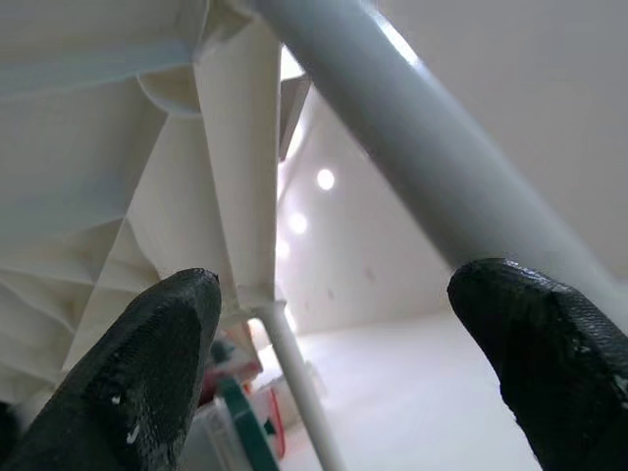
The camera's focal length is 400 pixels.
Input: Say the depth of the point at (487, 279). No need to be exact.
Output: 3 in
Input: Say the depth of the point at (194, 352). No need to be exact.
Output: 3 in
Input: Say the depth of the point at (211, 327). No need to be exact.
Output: 4 in
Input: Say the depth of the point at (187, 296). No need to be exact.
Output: 3 in
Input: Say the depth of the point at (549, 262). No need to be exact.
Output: 4 in
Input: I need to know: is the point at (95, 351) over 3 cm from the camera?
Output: yep
